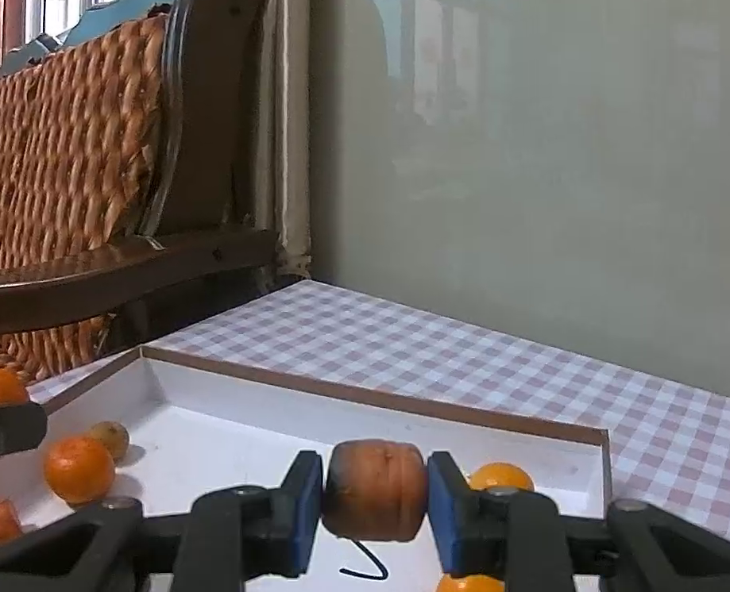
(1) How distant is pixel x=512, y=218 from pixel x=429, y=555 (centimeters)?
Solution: 39.0 cm.
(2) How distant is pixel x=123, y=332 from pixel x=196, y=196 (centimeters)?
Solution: 17.7 cm.
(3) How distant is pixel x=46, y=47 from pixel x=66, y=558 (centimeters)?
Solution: 121.9 cm.
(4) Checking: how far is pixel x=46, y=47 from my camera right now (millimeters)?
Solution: 990 mm.
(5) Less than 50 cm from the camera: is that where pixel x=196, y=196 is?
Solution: No.
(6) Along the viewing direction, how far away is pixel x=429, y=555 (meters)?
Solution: 0.278 m.
